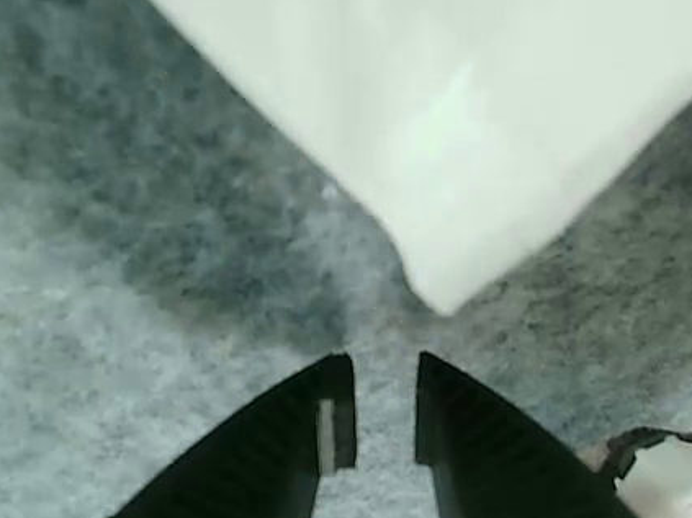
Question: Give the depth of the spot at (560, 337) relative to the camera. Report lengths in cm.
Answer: About 13.6 cm

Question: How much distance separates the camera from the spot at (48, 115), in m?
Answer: About 0.080 m

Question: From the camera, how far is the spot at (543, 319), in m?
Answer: About 0.131 m

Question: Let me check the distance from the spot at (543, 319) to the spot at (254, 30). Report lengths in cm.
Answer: About 7.8 cm

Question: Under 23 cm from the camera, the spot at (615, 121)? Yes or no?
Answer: Yes

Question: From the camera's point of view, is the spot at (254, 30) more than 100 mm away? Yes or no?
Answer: No

